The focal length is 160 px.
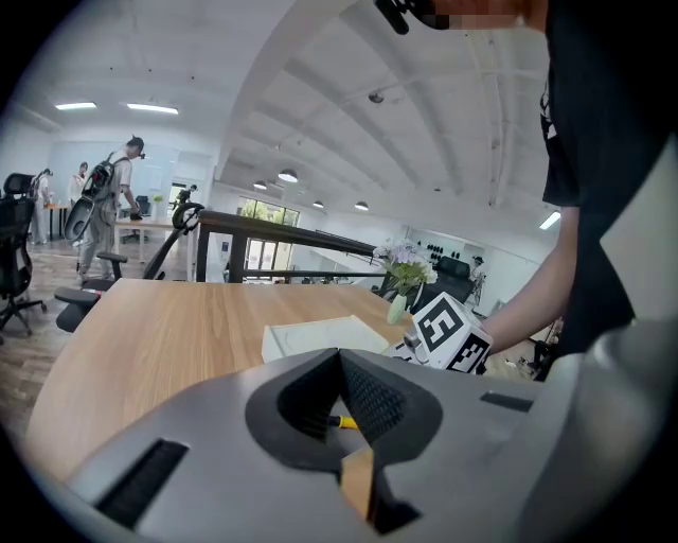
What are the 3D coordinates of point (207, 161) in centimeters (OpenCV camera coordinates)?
(-356.1, -297.0, 309.4)

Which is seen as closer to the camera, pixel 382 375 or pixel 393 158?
pixel 382 375

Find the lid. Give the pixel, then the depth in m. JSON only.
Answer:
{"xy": [318, 337], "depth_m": 0.321}

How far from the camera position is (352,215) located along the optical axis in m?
6.406

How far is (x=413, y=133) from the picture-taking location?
2.532 metres

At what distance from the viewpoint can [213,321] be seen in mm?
346

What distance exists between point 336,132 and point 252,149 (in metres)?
2.732

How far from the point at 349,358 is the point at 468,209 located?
613.2 centimetres

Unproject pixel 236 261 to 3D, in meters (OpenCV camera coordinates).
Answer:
(-0.440, -0.042, 0.625)

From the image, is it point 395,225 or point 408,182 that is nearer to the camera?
point 408,182

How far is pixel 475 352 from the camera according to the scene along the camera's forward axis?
134mm

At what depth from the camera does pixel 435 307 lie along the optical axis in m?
0.186

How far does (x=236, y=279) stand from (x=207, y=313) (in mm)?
304

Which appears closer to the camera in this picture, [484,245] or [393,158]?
[393,158]

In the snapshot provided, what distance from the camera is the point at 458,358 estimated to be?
0.134 meters

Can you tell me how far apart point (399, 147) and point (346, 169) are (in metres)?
2.089

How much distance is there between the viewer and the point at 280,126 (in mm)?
2966

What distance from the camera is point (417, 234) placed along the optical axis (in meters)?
5.429
